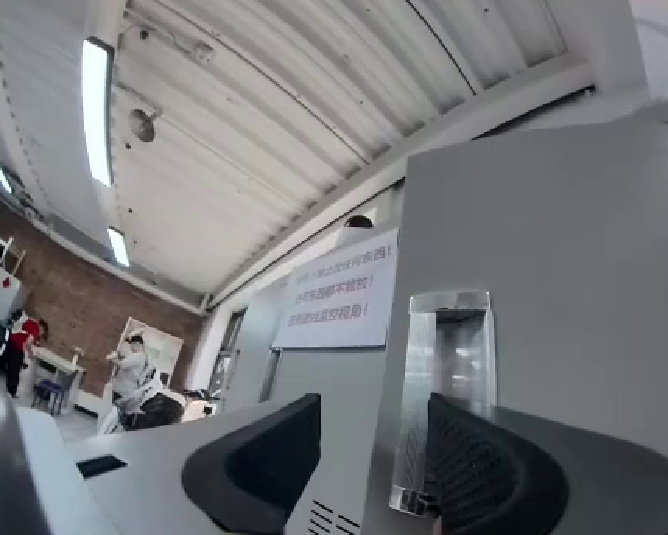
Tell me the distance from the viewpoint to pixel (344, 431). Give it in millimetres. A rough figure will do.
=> roughly 196 mm
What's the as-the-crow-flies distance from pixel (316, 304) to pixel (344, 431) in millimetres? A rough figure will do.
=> roughly 177 mm
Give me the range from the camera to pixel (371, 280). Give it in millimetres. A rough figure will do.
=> roughly 277 mm
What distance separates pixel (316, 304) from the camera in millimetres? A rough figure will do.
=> roughly 337 mm
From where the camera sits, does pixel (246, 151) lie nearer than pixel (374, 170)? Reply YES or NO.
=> NO
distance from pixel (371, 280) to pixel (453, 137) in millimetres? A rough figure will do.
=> roughly 1040 mm
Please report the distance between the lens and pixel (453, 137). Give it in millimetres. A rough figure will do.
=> roughly 935 mm
